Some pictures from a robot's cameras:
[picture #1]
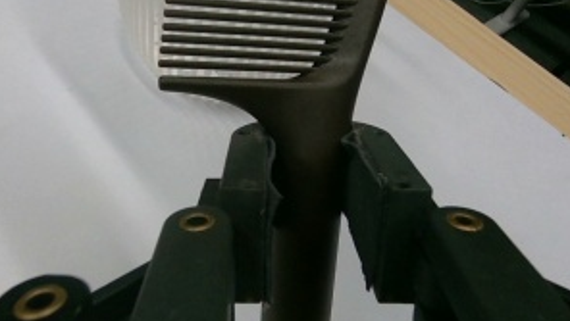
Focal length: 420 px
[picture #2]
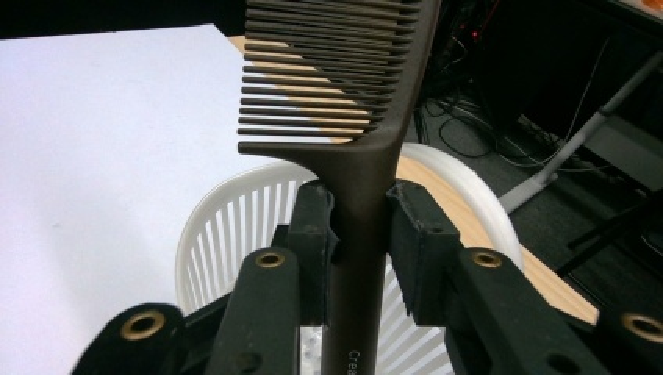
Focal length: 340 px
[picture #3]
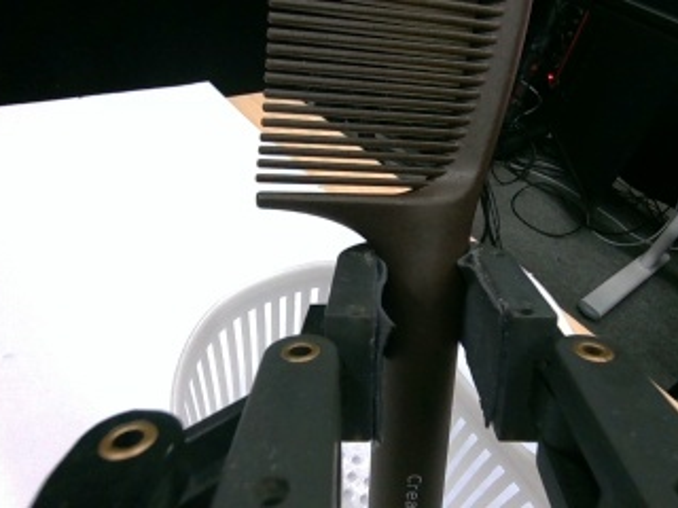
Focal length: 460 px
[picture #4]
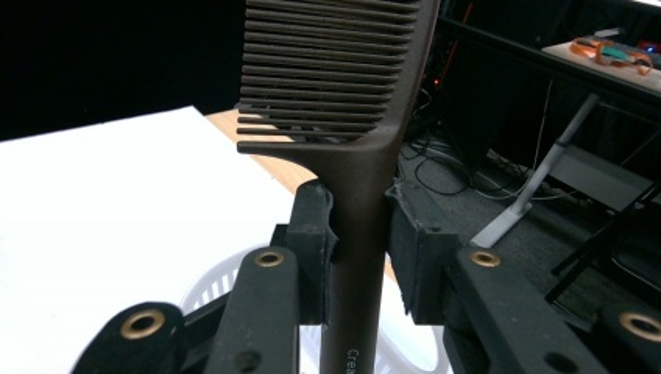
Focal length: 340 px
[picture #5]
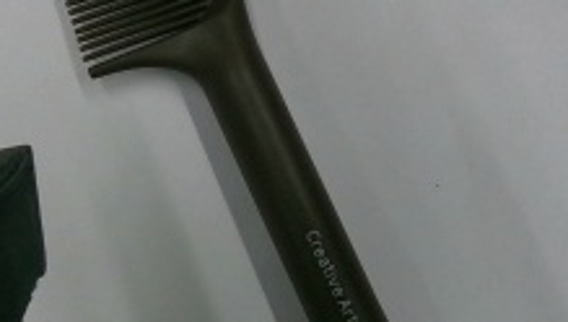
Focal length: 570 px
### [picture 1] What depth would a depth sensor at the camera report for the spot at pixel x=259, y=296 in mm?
about 76 mm

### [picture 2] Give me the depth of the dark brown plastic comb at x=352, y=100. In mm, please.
about 83 mm

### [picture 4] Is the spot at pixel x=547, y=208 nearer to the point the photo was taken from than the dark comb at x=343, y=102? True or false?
false

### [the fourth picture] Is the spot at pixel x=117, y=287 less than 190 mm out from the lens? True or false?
false

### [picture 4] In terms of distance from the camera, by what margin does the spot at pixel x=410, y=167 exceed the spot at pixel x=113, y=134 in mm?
about 1301 mm

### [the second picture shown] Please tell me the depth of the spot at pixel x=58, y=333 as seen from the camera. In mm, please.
about 181 mm

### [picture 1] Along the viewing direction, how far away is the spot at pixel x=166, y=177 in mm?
about 208 mm

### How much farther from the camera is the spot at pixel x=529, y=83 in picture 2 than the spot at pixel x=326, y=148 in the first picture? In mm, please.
1219 mm

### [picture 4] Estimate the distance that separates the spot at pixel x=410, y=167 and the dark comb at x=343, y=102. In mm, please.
about 1682 mm

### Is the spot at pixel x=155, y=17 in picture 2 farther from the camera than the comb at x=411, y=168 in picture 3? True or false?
true

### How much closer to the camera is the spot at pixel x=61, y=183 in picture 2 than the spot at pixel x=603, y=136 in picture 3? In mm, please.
1140 mm

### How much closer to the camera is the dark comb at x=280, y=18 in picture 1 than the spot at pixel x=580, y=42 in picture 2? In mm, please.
1097 mm

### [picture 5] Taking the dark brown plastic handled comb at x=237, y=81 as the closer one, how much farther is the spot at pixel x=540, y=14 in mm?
about 49 mm

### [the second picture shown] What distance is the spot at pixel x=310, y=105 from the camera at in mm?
about 83 mm

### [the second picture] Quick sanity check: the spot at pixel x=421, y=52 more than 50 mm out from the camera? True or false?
true

